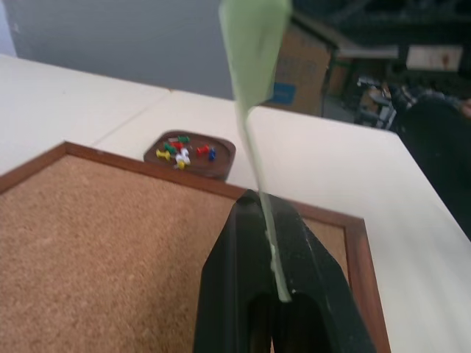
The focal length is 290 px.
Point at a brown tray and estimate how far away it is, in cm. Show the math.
Location: (213, 169)
Opposite edges: (155, 143), (232, 163)
Size in pixels = √((232 - 155)² + (163 - 143)²) = 80 px
Actual size ≈ 8.7 cm
Depth = focal length × actual size / size in pixels = 290 × 8.7 / 80 = 31.5 cm
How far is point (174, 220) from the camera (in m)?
0.218
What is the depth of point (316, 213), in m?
0.247
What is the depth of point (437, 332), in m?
0.181
